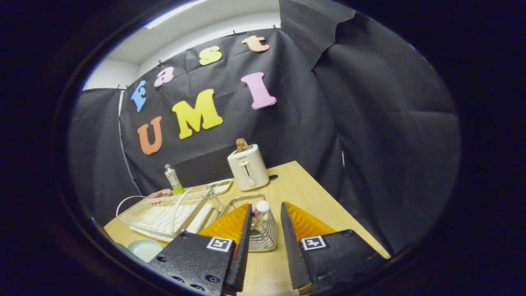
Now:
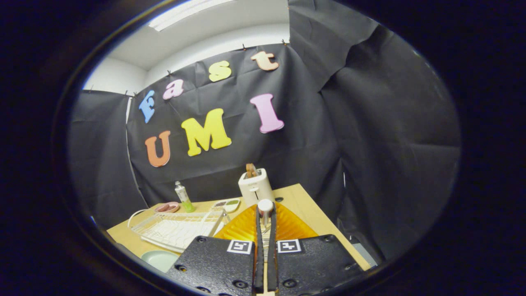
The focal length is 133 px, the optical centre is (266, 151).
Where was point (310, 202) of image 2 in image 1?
[308, 177]
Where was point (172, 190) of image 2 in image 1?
[164, 176]
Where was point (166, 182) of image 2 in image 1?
[159, 169]
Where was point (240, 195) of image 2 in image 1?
[232, 175]
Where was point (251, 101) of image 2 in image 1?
[242, 79]
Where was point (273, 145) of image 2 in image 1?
[266, 122]
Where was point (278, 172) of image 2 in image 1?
[273, 150]
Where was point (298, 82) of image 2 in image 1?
[290, 61]
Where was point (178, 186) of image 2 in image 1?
[168, 168]
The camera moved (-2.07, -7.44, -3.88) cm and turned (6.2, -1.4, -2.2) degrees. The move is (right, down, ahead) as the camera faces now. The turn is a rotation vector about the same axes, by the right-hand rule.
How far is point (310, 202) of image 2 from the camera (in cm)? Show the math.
In image 1: (308, 177)
Lens distortion: too large to triangulate
Depth by eye ~ 45.3 cm
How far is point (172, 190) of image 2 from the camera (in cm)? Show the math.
In image 1: (164, 176)
Lens distortion: too large to triangulate
Depth by eye ~ 81.7 cm
